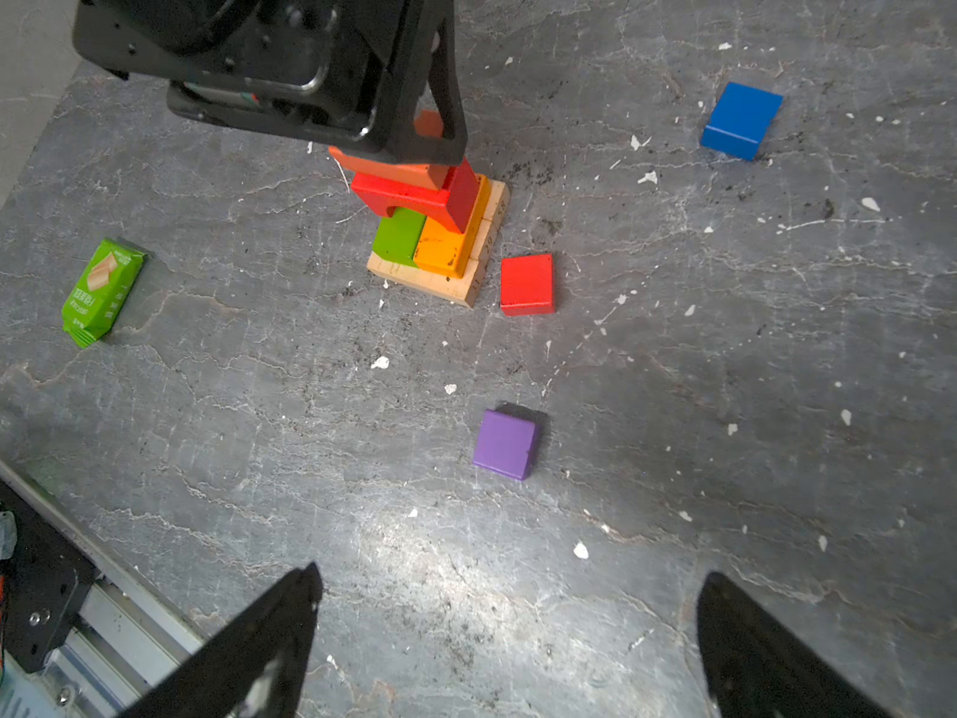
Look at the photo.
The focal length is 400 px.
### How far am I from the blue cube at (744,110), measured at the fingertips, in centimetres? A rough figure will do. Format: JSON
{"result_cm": 25}

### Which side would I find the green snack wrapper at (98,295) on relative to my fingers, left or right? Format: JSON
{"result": "left"}

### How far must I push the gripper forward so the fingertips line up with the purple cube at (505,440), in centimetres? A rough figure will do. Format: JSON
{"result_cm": 11}

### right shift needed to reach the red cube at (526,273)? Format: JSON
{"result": true}

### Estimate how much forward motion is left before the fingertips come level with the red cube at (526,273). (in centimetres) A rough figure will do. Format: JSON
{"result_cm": 17}

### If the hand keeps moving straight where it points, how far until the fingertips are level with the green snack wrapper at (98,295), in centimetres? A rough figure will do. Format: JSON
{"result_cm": 25}

